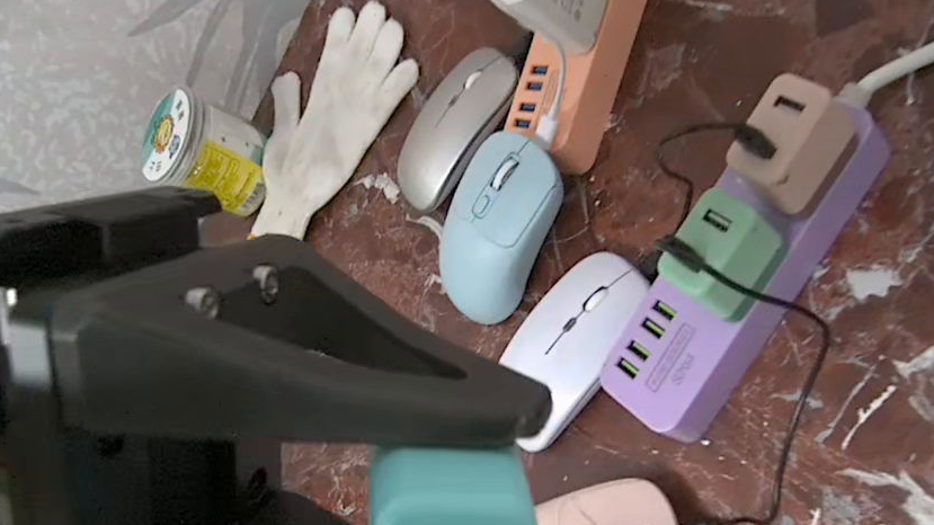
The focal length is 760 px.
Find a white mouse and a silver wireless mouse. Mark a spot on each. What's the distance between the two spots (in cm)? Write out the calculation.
White mouse: pixel (569, 332), depth: about 40.3 cm
Silver wireless mouse: pixel (464, 112), depth: about 49.6 cm
Gap in the image plane: about 14.4 cm
Depth gap = 49.6 - 40.3 = 9.3 cm
Distance = sqrt(gap in the image plane^2 + depth gap^2) = sqrt(14.4^2 + 9.3^2) = 17.1 cm
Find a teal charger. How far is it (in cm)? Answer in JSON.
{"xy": [448, 497], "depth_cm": 11.6}
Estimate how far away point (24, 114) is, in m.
0.66
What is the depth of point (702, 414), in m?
0.36
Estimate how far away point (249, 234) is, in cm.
68.2
